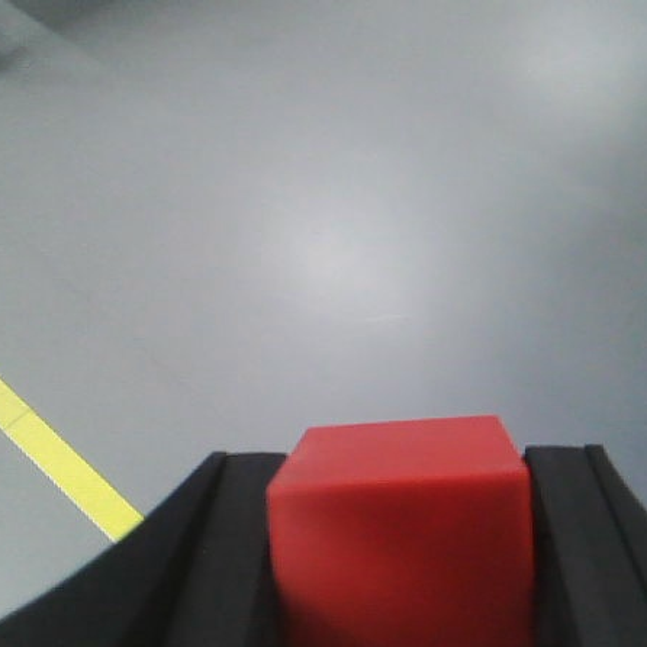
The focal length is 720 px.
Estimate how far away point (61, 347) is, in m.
1.30
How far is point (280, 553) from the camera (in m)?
0.10
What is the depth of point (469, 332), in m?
1.33
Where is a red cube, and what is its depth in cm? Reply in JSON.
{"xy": [402, 521], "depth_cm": 9.6}
